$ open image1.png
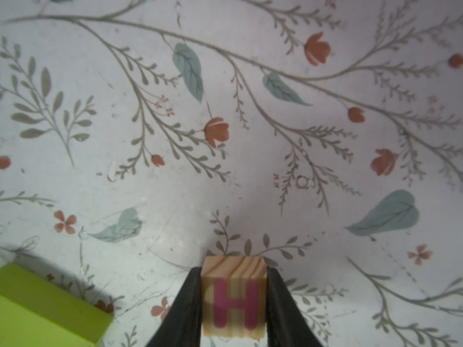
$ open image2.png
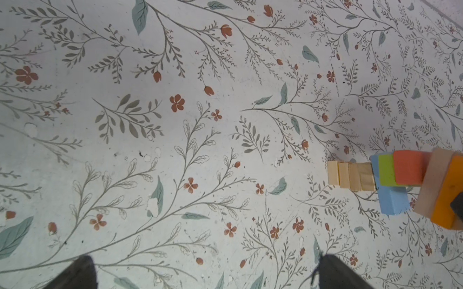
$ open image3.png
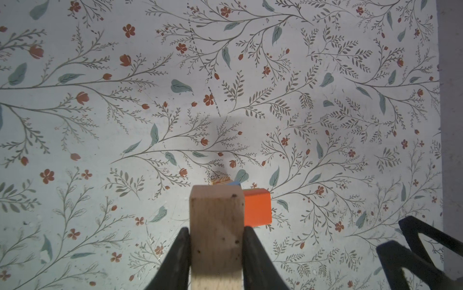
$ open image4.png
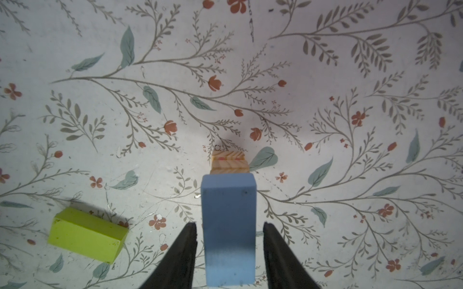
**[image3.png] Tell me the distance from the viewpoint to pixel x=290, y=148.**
~0.278 m.

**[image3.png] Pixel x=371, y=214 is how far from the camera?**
~0.310 m.

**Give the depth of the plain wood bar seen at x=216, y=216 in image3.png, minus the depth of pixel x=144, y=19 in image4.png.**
-0.039 m.

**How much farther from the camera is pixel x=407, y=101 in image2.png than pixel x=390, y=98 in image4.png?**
0.296 m.

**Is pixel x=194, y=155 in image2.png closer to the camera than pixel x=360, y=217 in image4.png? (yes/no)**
No.

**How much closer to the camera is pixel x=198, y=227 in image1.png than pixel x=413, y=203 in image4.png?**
0.078 m.

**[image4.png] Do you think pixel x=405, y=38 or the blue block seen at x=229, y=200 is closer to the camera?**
The blue block seen at x=229, y=200.

